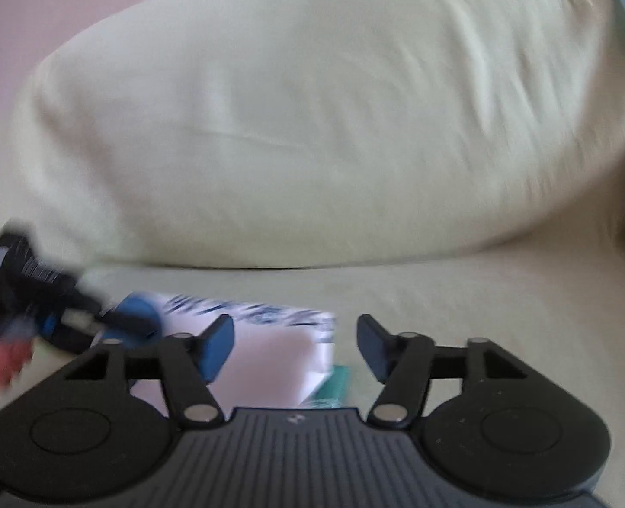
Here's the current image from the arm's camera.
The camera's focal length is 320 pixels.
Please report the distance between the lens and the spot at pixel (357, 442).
53 millimetres
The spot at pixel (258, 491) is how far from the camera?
41 millimetres
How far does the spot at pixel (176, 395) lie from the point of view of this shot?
64 millimetres
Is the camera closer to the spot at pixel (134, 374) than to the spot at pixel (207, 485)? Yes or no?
No
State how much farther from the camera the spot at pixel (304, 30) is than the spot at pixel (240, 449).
217 millimetres
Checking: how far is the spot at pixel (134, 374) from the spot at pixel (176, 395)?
21 millimetres
